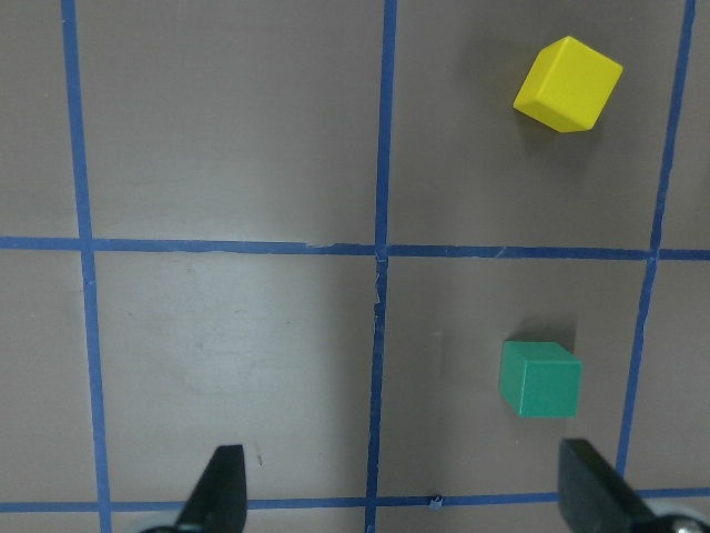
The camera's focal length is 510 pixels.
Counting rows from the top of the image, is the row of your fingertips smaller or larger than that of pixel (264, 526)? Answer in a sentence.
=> The row number is smaller for the fingertips.
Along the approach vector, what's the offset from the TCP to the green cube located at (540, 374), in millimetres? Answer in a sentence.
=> To be level with the green cube located at (540, 374), the gripper must still advance 251 millimetres.
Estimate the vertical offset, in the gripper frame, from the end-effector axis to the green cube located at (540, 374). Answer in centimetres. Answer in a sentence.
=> The up/down offset of the green cube located at (540, 374) from the tool axis, in the tool frame, is 5.6 centimetres down.
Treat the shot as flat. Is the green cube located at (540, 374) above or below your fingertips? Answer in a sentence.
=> The green cube located at (540, 374) appears above the fingertips in the shot.
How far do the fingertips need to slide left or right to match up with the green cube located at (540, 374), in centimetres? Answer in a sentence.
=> With respect to the gripper tips, the lateral displacement of the green cube located at (540, 374) is 13.6 centimetres right.
